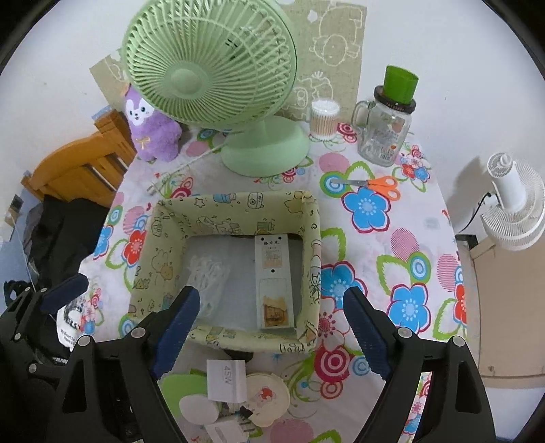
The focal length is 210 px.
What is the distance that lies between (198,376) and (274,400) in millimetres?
104

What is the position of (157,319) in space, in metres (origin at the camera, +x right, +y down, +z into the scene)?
(-0.050, 0.038, 0.077)

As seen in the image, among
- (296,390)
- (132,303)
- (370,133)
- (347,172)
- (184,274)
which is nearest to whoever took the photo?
(132,303)

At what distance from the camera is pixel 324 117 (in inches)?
13.05

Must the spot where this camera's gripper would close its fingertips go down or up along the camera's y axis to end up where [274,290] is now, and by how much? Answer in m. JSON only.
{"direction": "down", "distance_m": 0.031}

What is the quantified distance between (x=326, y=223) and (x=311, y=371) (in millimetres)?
208

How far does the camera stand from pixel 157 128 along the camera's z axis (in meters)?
0.340

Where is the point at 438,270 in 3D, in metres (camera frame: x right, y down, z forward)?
(0.261, 0.058, 0.247)

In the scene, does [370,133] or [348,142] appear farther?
[348,142]

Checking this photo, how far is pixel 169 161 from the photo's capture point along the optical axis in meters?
0.410

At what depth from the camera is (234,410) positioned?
195 mm

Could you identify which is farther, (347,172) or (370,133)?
(347,172)

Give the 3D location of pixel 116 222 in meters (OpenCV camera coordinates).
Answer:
(-0.326, -0.022, 0.356)

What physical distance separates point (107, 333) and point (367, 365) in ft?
1.372

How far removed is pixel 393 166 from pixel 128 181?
1.905 feet

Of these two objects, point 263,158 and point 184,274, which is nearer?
point 184,274

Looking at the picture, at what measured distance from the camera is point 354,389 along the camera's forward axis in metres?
0.198

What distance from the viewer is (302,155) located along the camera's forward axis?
360mm

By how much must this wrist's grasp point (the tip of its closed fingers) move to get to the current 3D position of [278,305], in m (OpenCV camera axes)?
(0.007, 0.047, 0.104)

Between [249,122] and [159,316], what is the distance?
24.9 cm

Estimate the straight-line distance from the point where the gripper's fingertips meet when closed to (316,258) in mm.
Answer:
68

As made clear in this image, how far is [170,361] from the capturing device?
0.068 metres

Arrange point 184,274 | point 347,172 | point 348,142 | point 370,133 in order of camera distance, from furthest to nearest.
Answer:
point 348,142, point 347,172, point 370,133, point 184,274

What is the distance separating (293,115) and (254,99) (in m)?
0.263

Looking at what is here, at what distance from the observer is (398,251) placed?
0.269 m

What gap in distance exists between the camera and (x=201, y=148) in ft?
1.357

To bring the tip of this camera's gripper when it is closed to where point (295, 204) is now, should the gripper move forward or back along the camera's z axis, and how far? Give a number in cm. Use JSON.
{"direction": "forward", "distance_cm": 9.1}
